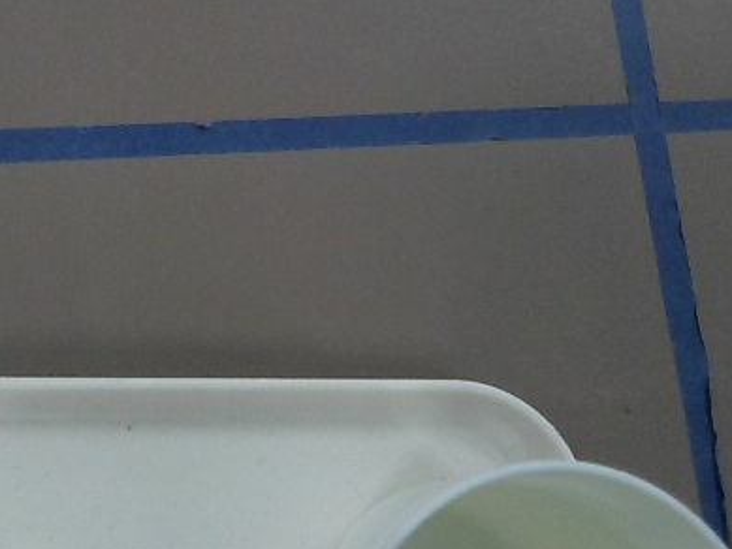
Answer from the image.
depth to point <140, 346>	9.1in
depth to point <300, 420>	9.2in
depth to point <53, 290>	9.0in
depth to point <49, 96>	9.4in
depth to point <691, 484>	9.8in
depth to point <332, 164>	9.8in
